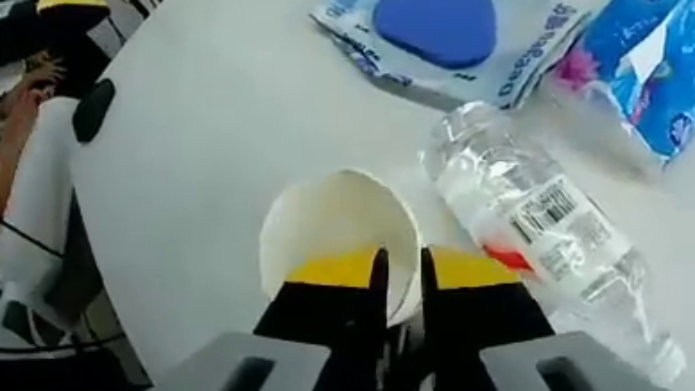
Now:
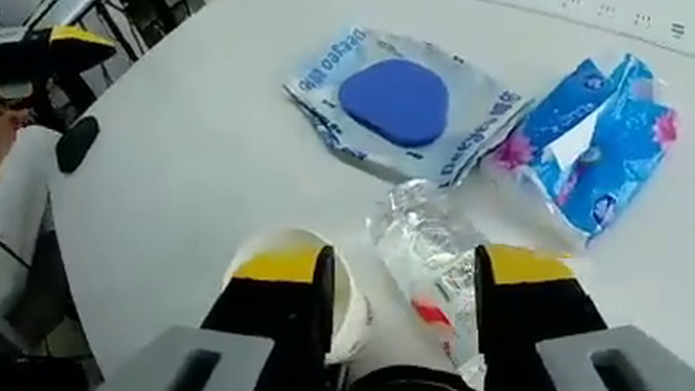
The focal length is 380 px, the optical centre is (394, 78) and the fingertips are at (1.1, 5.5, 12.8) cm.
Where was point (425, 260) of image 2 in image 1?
[494, 196]
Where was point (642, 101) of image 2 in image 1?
out of view
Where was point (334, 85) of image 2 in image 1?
[365, 9]
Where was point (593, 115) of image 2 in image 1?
[662, 26]
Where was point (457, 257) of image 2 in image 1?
[534, 190]
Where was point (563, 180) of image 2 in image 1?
[635, 97]
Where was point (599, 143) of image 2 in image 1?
[669, 58]
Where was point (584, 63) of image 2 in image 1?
out of view
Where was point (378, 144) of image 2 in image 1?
[422, 68]
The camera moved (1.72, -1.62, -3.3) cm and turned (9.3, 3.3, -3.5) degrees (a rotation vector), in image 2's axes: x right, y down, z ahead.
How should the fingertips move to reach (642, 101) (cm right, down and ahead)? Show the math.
In image 1: out of view, so can't triangulate
Estimated depth ≈ 24.4 cm
Right of the camera ≈ 18.8 cm
Down from the camera ≈ 1.8 cm
Offset = (right, down, depth) − fingertips = (18.8, 1.8, 24.4) − (1.1, 5.5, 12.8) = (17.7, -3.7, 11.6) cm
Would closing now pinch that exact spot? no
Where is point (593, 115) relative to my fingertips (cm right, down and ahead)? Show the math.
In image 1: (662, 26)
Lens distortion: too large to triangulate
Estimated depth ≈ 22.3 cm
Right of the camera ≈ 13.0 cm
Down from the camera ≈ 2.4 cm
Offset = (right, down, depth) − fingertips = (13.0, 2.4, 22.3) − (1.1, 5.5, 12.8) = (11.9, -3.1, 9.5) cm
Would closing now pinch that exact spot? no
